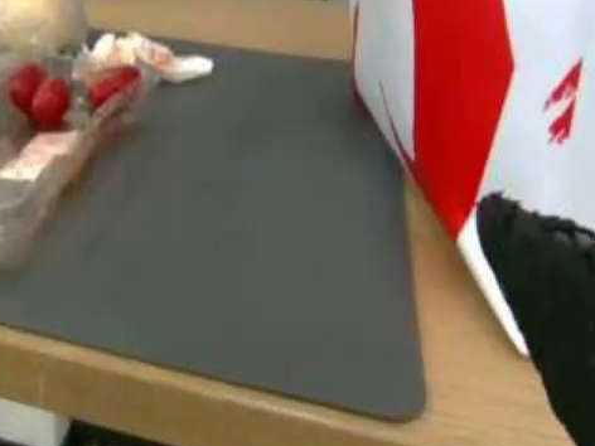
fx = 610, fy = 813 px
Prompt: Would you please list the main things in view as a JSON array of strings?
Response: ["dark grey mat", "wooden table", "clear plastic container", "small red items", "crumpled white and reddish item", "red and white object", "black gripper part"]

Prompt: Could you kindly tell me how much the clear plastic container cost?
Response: I'm sorry, but I can't tell its price from the photo.

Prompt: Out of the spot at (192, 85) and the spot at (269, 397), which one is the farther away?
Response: The spot at (192, 85).

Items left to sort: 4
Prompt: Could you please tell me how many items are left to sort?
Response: 4 items

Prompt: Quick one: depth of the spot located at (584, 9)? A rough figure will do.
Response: About 24 cm.

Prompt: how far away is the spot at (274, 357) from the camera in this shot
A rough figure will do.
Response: About 25 cm.

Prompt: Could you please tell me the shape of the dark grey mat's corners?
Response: Rounded

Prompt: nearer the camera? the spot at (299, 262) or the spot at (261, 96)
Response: The spot at (299, 262).

